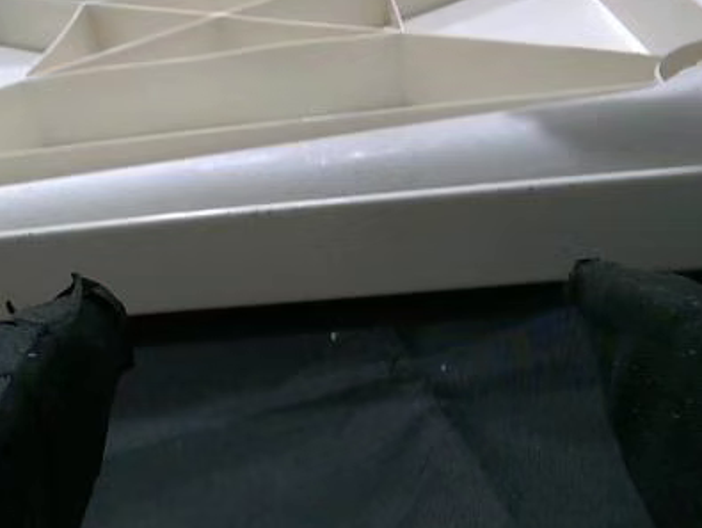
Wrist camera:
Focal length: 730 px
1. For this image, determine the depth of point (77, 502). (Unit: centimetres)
about 8.0 cm
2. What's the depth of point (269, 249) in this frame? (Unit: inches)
about 7.9 in
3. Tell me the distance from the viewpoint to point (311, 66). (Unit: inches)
about 11.5 in
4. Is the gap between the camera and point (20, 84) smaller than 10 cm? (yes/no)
no
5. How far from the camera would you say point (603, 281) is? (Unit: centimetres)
about 9.5 cm
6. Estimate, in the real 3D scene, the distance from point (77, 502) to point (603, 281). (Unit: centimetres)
about 6.9 cm
